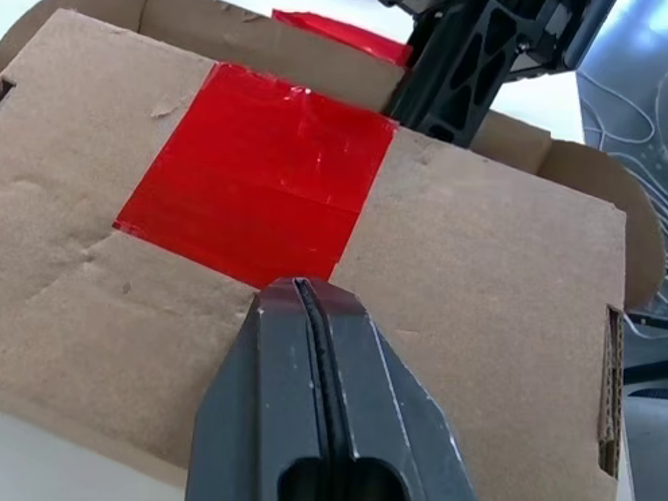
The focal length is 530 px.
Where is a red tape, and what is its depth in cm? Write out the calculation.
Position in the image: (255, 191)
Edges: (170, 139), (357, 217)
Size in pixels = sqrt((357 - 170)^2 + (217 - 139)^2) = 203 px
Actual size: about 4.6 cm
Distance = focal length * actual size / size in pixels = 530 * 4.6 / 203 = 12.0 cm
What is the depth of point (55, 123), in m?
0.119
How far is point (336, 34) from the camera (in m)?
0.145
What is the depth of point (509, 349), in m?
0.106
